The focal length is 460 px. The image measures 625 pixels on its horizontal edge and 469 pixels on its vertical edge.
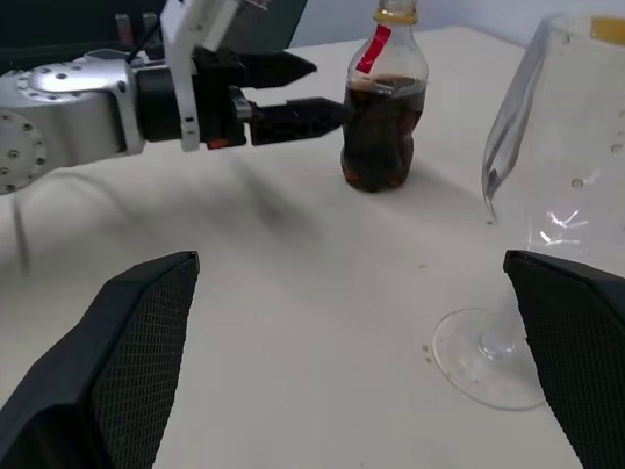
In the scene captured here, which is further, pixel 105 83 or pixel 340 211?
pixel 340 211

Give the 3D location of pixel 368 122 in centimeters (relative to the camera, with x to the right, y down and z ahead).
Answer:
(4.2, -8.4, 33.9)

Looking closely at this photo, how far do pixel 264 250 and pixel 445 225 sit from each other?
0.458 ft

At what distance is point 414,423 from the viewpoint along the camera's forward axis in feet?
0.74

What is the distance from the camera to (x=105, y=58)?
11.61 inches

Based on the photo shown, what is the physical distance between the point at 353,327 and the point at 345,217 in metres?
0.11

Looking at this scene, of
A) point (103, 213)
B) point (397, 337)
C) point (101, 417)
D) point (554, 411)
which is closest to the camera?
point (101, 417)

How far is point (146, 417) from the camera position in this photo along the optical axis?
0.237ft

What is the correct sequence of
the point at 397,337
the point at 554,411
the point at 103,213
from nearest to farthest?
the point at 554,411
the point at 397,337
the point at 103,213

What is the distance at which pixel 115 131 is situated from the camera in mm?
286

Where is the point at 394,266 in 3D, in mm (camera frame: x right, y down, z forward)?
(56, 22, 313)

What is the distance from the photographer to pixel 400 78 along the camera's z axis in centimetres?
32.8

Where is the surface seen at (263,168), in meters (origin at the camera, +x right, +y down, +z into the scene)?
(-0.044, -0.058, 0.403)

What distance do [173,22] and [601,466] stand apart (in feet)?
0.89

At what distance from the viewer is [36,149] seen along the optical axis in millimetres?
262

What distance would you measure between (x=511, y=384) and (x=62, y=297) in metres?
0.27

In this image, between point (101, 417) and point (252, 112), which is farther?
point (252, 112)

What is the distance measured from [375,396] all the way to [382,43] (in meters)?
0.24

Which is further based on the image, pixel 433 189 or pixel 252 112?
pixel 433 189

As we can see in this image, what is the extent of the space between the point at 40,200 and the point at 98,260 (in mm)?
99

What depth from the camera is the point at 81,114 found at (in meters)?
0.27

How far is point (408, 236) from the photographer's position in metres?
0.34

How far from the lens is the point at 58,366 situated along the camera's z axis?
0.06 metres
